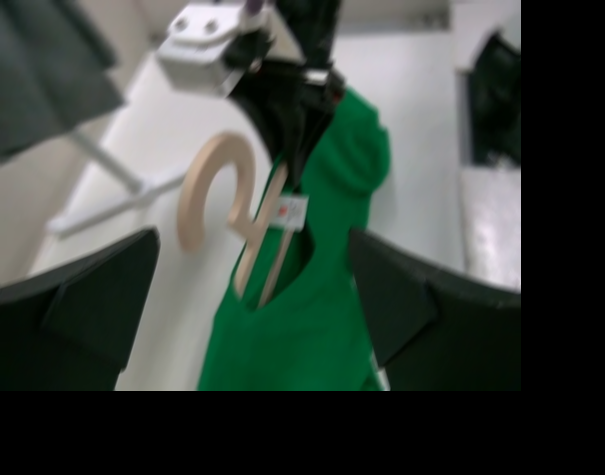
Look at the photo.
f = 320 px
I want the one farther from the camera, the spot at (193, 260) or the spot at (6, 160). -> The spot at (193, 260).
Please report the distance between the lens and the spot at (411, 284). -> 86 mm.
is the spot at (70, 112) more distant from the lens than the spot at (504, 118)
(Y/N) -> N.
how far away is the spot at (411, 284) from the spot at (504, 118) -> 517 mm.
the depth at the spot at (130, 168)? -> 641 mm.
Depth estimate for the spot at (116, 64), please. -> 331 mm.
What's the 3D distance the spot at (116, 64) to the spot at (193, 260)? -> 305 mm.
